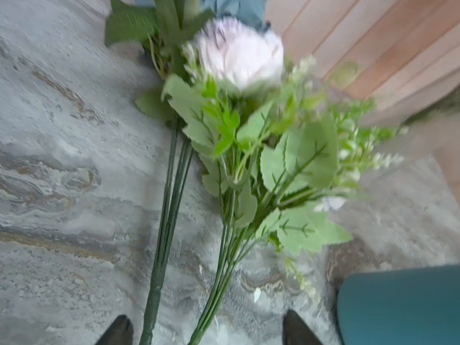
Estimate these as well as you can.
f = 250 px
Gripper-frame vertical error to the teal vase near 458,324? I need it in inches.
3.4 down
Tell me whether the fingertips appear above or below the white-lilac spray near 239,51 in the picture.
below
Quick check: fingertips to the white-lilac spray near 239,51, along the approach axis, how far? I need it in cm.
9.8
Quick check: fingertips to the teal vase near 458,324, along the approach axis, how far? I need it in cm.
6.0
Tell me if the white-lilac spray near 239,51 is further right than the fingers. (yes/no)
yes
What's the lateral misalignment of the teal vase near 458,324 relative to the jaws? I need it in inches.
7.5 right
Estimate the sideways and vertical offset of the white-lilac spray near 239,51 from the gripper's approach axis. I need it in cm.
2.1 right and 8.5 up
